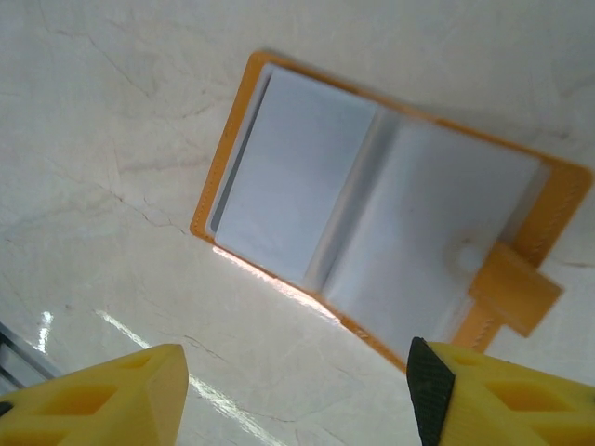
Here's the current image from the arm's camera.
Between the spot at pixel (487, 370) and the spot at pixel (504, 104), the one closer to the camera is the spot at pixel (487, 370).
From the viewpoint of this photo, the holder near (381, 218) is 17 centimeters away.
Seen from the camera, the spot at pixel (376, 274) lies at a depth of 17 centimeters.
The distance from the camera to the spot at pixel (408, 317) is 15 centimeters.
